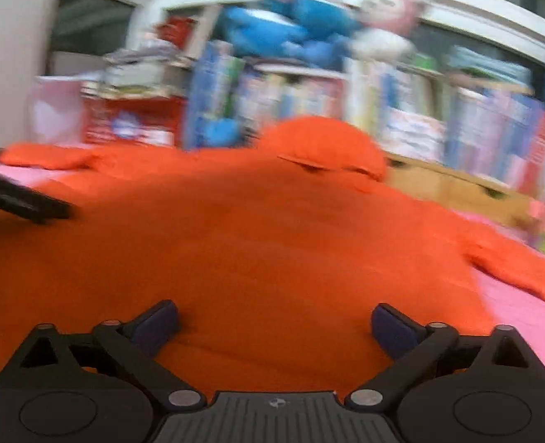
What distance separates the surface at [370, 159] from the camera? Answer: Its depth is about 56.2 cm.
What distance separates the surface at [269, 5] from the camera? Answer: Its depth is about 62.9 cm.
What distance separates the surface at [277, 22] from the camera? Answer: Its depth is about 63.6 cm.
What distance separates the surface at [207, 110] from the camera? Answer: Its depth is about 70.7 cm.
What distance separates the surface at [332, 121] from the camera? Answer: Its depth is about 62.7 cm.
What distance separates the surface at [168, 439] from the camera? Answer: Its depth is about 4.2 cm.
